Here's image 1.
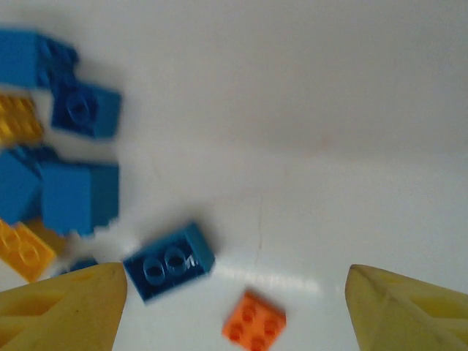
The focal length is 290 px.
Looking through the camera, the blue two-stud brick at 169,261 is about 17.2 cm away.
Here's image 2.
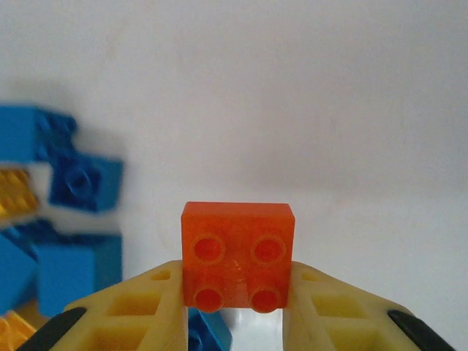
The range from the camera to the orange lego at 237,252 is 8.1 cm.
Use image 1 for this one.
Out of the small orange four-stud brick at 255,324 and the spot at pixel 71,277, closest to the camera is the spot at pixel 71,277.
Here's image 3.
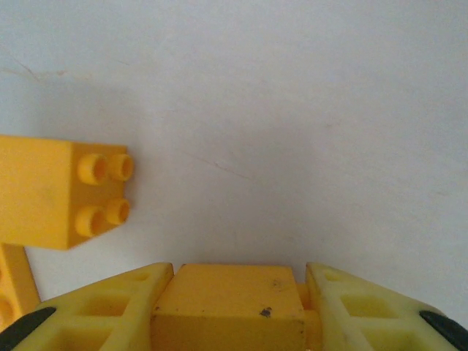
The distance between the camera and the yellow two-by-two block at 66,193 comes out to 7.9 cm.
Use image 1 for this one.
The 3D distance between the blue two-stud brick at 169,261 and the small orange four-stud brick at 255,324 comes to 7.0 cm.
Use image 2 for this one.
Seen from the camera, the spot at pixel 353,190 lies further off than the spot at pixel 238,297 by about 7.7 cm.
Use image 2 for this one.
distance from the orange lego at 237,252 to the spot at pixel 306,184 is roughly 9.5 cm
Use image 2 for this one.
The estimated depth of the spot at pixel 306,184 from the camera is 16.5 cm.
